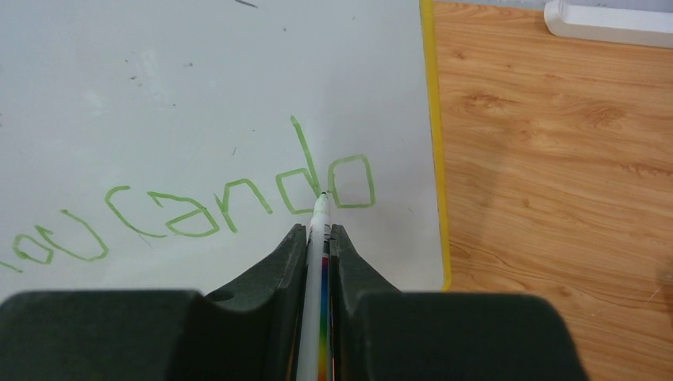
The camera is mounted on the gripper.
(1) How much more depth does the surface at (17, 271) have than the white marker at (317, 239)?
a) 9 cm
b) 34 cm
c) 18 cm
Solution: a)
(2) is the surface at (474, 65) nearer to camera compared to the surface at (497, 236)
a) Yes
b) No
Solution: b)
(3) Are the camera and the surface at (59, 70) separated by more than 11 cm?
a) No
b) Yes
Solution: b)
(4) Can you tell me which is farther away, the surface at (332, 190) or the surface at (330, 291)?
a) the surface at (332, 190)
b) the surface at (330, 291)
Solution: a)
